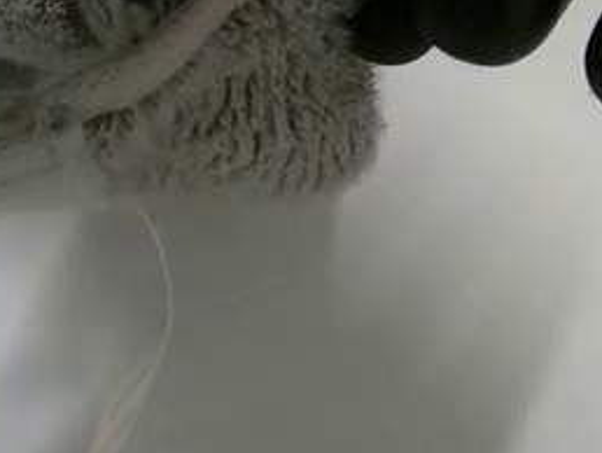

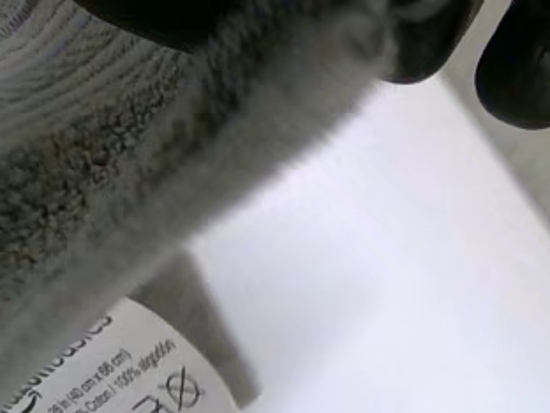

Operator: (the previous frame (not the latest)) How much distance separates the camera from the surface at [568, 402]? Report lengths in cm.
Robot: Looks like 30 centimetres.
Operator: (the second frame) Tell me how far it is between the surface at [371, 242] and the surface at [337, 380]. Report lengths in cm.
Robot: approx 11 centimetres
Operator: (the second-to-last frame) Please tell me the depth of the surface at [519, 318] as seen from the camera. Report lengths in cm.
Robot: 32 centimetres.
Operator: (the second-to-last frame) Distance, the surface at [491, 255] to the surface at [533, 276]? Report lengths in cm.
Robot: The distance is about 2 centimetres.
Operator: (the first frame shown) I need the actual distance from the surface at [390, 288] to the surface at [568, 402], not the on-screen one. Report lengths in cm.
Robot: roughly 7 centimetres
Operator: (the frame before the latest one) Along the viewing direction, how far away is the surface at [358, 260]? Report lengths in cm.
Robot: The camera is 31 centimetres from the surface at [358, 260].
